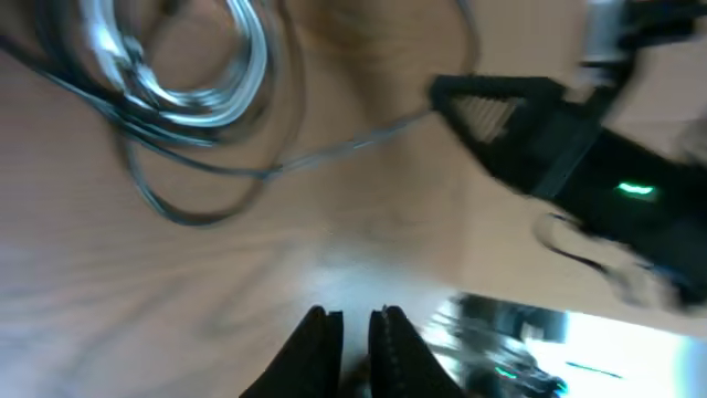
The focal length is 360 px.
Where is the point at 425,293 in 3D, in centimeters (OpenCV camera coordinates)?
(13.3, 18.0, 68.7)

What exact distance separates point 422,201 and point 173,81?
46.8 centimetres

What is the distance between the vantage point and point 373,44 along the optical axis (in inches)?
17.46

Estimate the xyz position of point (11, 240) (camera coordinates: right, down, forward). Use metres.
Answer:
(-0.166, 0.020, 0.171)

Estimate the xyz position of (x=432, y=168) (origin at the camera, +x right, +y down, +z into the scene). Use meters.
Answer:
(0.140, -0.057, 0.659)

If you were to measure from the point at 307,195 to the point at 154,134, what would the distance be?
0.161m

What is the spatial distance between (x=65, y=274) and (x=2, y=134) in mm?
75

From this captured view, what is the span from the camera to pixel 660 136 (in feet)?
2.172

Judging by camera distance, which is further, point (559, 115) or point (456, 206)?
point (456, 206)

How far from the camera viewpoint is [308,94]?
347 mm

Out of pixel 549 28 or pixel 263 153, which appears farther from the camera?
pixel 549 28

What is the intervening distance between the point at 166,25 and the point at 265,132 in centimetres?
10.5

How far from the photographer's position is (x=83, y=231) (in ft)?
0.642

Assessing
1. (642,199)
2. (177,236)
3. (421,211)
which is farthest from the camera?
(421,211)

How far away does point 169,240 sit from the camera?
0.784ft

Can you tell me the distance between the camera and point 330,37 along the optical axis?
370 mm

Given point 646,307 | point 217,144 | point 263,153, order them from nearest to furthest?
point 217,144
point 263,153
point 646,307

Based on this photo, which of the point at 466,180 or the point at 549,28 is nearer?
the point at 549,28

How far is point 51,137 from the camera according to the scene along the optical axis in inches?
7.10

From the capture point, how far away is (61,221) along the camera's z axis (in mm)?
187

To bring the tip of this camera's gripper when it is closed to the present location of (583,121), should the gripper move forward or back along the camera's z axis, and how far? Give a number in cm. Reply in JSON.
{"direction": "forward", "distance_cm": 8.7}

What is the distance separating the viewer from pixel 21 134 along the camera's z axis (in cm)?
17.0

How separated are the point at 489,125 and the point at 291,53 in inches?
7.62

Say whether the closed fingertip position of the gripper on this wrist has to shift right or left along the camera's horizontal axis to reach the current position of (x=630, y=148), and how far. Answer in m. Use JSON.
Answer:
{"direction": "right", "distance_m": 0.148}

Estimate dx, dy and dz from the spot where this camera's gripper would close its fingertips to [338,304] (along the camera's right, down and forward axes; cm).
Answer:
(-2.0, 9.1, 33.0)

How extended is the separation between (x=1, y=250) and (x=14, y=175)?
0.036 m

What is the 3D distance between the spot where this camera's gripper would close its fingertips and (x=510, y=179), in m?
0.143
